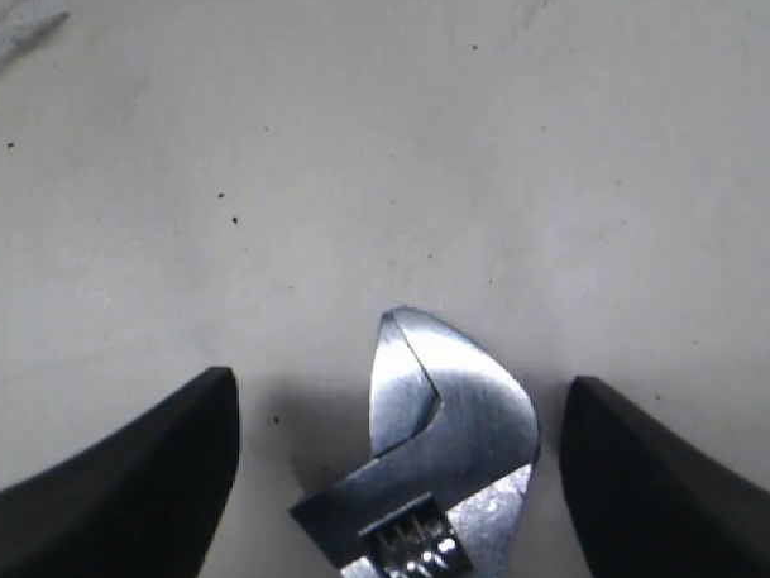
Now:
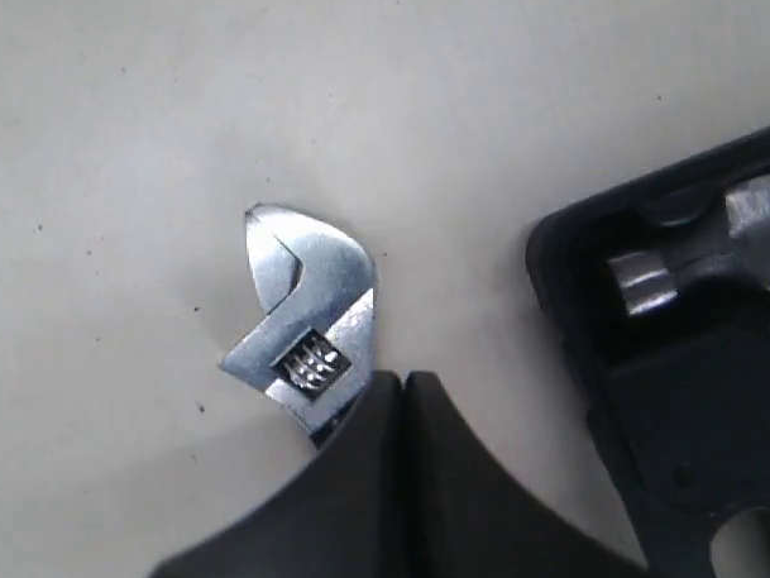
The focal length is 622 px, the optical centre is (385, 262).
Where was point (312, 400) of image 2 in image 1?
out of view
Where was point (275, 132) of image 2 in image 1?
[608, 355]
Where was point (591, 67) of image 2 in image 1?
out of view
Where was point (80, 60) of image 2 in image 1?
[379, 215]
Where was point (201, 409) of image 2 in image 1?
out of view
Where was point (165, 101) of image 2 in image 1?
[469, 285]
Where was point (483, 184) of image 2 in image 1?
out of view
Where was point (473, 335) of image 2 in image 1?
out of view
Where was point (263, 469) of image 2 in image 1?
out of view
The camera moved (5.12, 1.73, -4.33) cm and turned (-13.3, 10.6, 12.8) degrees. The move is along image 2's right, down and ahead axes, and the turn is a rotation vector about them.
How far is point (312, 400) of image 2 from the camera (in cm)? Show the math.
In image 1: out of view, so can't triangulate
Depth by eye: about 18.0 cm
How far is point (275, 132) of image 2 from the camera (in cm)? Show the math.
In image 1: (608, 355)
Lens distortion: small
Corrected for the turn = (608, 355) rotated by (13.3, -10.6, -12.8) degrees = (484, 173)
Parallax in x = 484 - 275 = 209 px
Pixels from centre = 484 - 385 = 99 px
Depth = (focal length * move right - pixels from centre * move ahead) / parallax = (622 * 5.12 - 99 * (-4.33)) / 209 = (3184.64 - (-428.67)) / 209 = 3613.31 / 209 = 17.3 cm
